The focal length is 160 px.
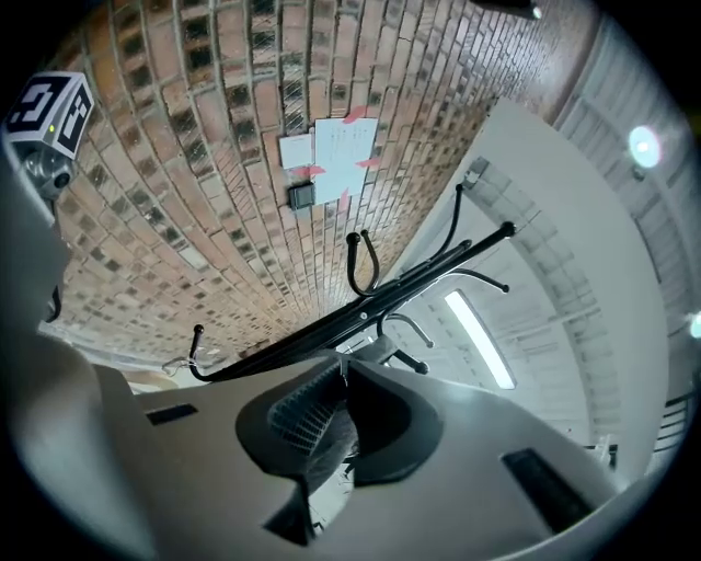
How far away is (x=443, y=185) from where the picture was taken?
3.045 feet

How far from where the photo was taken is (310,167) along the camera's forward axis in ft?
1.447

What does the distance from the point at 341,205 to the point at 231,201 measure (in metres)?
0.408

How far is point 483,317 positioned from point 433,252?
90.6cm

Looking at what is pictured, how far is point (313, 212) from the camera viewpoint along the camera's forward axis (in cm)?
60.4

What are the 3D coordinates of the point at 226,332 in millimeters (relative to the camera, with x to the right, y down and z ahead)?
(-847, 379, 967)

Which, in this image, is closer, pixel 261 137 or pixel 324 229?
pixel 261 137

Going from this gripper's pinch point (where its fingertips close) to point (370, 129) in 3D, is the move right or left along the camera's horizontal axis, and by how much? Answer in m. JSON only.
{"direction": "right", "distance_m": 0.079}

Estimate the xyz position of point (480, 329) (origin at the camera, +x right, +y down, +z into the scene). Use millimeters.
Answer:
(1128, 437, 1156)

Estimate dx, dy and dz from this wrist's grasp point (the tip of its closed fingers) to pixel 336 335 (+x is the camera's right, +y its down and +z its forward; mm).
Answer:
(-11, 37, 143)

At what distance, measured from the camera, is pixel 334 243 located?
85.7 centimetres

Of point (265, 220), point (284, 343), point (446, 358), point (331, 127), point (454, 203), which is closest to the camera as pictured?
point (284, 343)

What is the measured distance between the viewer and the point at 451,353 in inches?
80.14

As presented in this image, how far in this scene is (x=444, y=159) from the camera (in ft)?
2.315

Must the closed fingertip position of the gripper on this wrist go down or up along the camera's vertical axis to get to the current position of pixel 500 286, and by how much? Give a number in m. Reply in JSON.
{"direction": "up", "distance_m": 0.033}

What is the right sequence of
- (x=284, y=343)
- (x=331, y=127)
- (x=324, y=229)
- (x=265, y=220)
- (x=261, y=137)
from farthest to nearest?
(x=324, y=229), (x=265, y=220), (x=331, y=127), (x=261, y=137), (x=284, y=343)

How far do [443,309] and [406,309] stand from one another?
0.703 m

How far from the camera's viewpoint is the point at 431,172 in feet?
2.471

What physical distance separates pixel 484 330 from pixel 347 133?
64.03 inches

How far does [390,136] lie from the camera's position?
0.468m

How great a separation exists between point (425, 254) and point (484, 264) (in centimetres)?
72.9

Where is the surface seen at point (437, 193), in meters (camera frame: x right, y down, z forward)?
(0.609, -0.576, 0.972)

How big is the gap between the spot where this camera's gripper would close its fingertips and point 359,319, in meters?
0.155

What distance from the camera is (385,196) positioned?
2.447 ft

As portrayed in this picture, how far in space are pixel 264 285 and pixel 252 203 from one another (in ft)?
1.594

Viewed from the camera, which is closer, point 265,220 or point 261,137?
point 261,137

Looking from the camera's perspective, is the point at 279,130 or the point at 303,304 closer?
the point at 279,130
